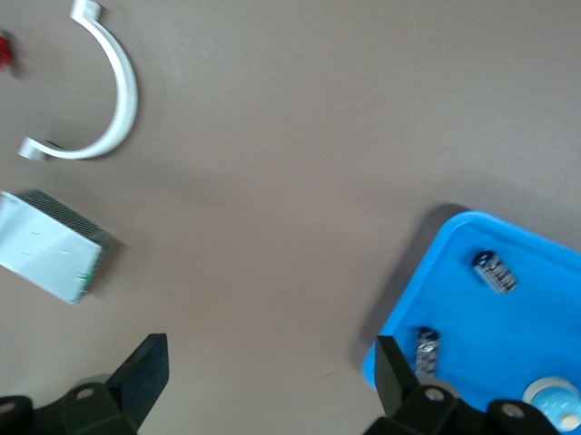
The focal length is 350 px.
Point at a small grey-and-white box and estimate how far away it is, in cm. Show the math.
Location: (50, 246)
Edges: (23, 277), (64, 205)
Size in pixels = √((64 - 23)² + (277 - 205)²) = 83 px
Real size ≈ 10.5 cm
Depth = focal length · real size / size in pixels = 350 · 10.5 / 83 = 44.3 cm
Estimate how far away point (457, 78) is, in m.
0.377
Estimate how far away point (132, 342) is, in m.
0.508
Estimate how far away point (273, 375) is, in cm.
50.4
